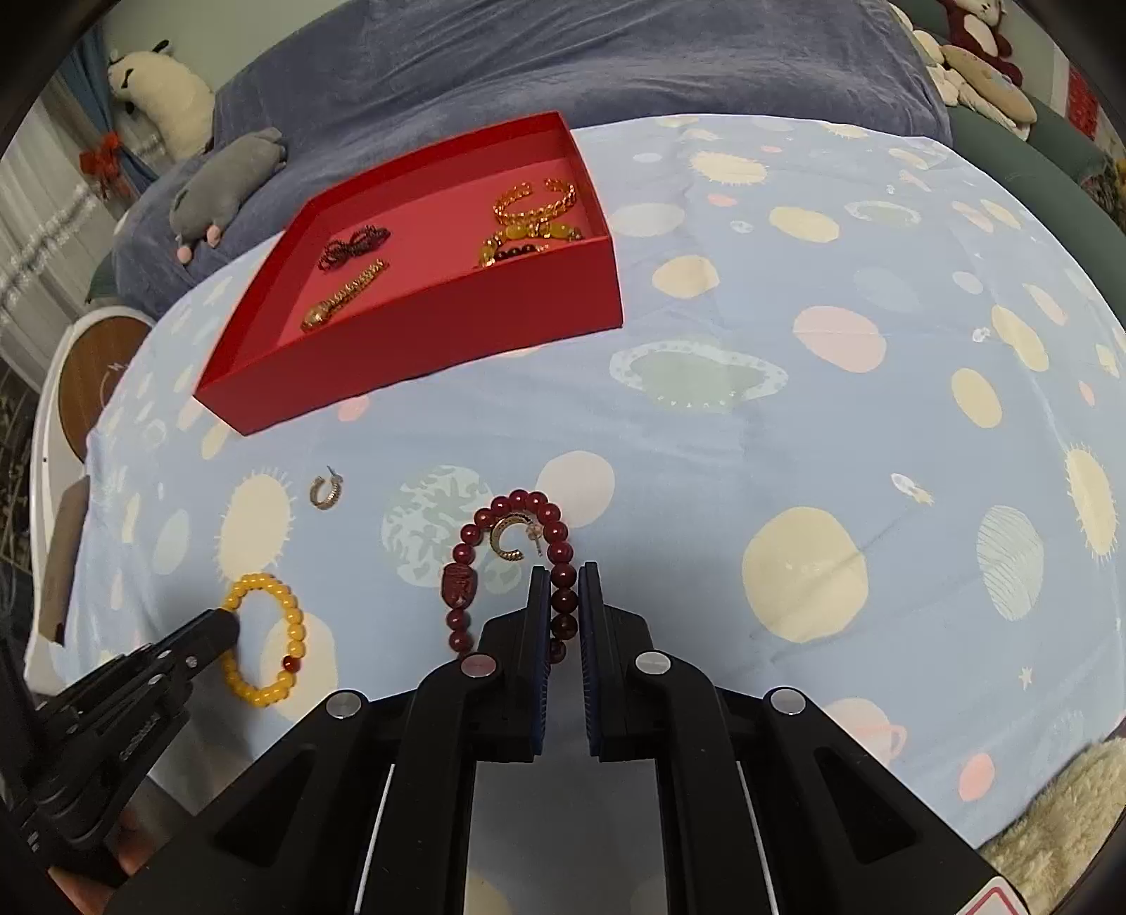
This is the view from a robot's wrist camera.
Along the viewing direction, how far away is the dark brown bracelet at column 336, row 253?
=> 28.6 centimetres
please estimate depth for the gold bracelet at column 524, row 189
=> 27.6 centimetres
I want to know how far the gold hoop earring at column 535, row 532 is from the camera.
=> 15.3 centimetres
